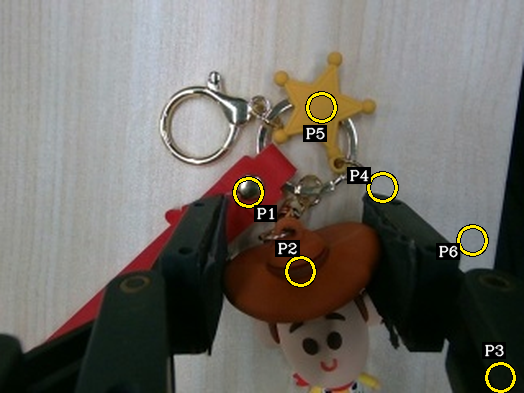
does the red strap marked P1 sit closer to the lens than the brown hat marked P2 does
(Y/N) N
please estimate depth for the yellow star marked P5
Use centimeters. 10.3 centimeters
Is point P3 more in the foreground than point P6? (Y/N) Y
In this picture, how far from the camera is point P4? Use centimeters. 10.9 centimeters
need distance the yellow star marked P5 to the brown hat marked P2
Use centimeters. 5.1 centimeters
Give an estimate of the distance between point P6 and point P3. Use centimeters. 7.0 centimeters
